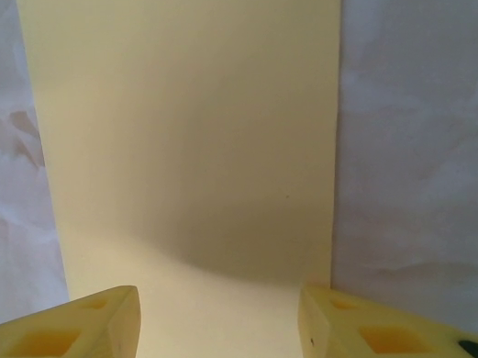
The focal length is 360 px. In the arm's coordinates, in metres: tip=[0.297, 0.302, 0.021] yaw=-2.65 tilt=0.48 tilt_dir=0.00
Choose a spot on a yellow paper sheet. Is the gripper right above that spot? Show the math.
Yellow paper sheet: at (183, 57)
Where the gripper would land: (237, 278)
Gap right in the picture ≈ -0.015 m
Gap up in the picture ≈ 0.061 m
Picture right, in the arm's axes = (cos(yaw), sin(yaw)) = (cos(-2.65), sin(-2.65)) = (-0.882, -0.472)
Picture up, in the arm's axes = (-sin(yaw), cos(yaw)) = (0.472, -0.882)
Move = gap right × picture right + gap up × picture up = -0.015 × (-0.882, -0.472) + 0.061 × (0.472, -0.882) = (0.042, -0.047) m
New position = tip + move = (0.297, 0.302) + (0.042, -0.047) = (0.339, 0.255) m
Distance to move = √(0.042² + (-0.047)²) = 0.063 m
Lined up (within 0.02 m)? 0.063 ≥ 0.02, so no
